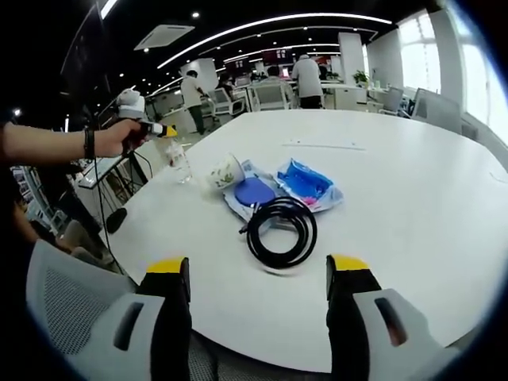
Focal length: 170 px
Operator: Is the cup at (x=226, y=174) too wide to fit in the gripper, which opens to 8 cm?
1) No
2) Yes
Robot: 1
Operator: The spot occupied by the cup at (x=226, y=174) is where the bottle at (x=175, y=152) needs to end up; what move in the camera's left/right, up/down and forward/back directions gets it there?
1) 16.3 cm to the right, 6.9 cm down, 6.1 cm back
2) 16.3 cm to the left, 6.9 cm down, 6.1 cm back
3) 16.3 cm to the right, 6.9 cm up, 6.1 cm back
4) 16.3 cm to the left, 6.9 cm up, 6.1 cm back
Robot: 1
